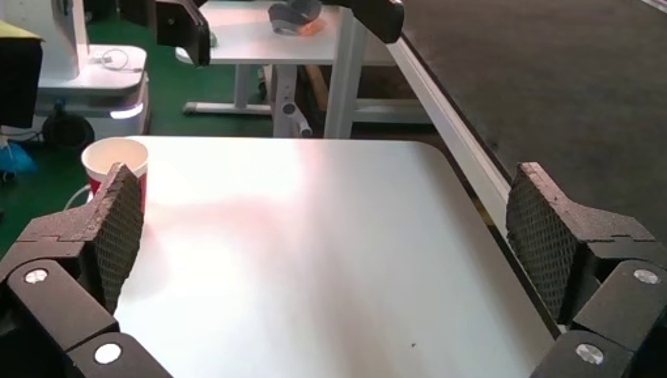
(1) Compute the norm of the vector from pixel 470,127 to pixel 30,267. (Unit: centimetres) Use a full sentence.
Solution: Going straight from pixel 470,127 to pixel 30,267 covers 54cm.
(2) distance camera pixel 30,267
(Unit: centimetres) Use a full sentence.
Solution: Pixel 30,267 is at a depth of 10cm.
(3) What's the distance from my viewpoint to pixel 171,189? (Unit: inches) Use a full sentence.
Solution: In this image, the depth of pixel 171,189 is roughly 31in.
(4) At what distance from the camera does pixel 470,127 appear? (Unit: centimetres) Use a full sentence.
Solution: Pixel 470,127 appears at a camera distance of 60cm.
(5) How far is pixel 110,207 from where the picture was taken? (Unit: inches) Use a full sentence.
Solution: From where the picture was taken, pixel 110,207 is about 5in away.
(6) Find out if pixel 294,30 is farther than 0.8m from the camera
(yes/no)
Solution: Yes.
